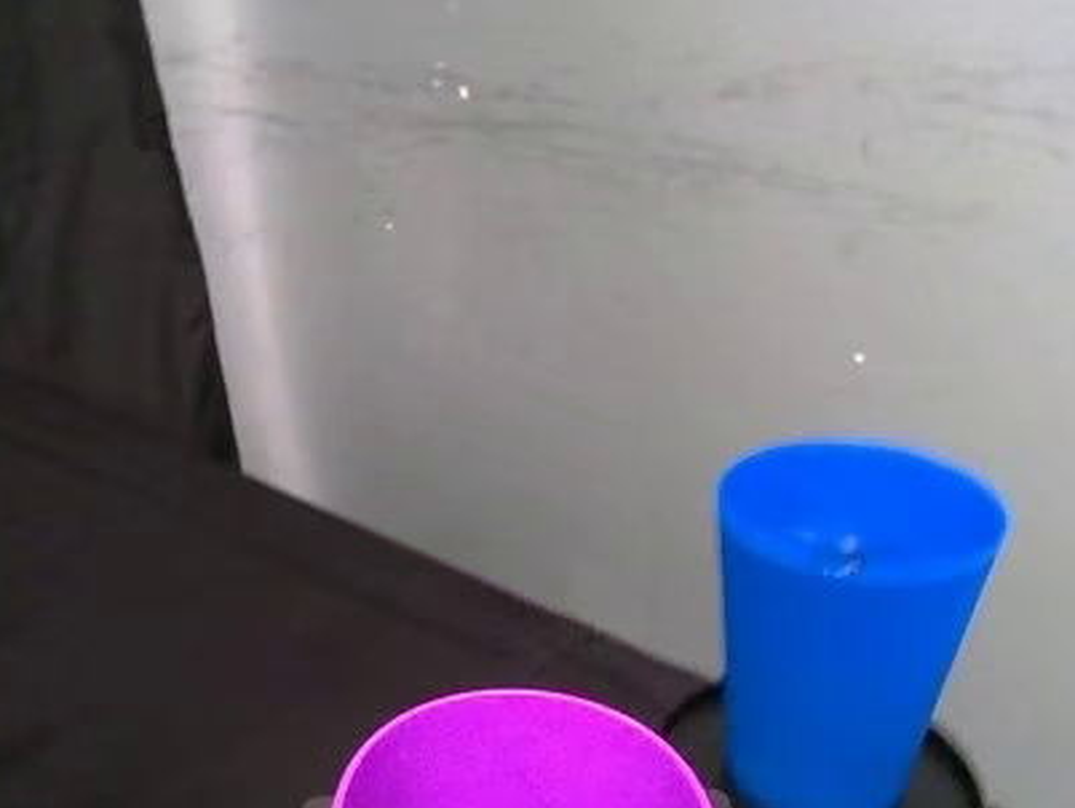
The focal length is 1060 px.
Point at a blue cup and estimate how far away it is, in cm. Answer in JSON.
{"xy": [857, 544], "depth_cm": 27.4}
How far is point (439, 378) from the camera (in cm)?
92.5
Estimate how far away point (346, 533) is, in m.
0.584
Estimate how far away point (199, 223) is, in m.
1.063
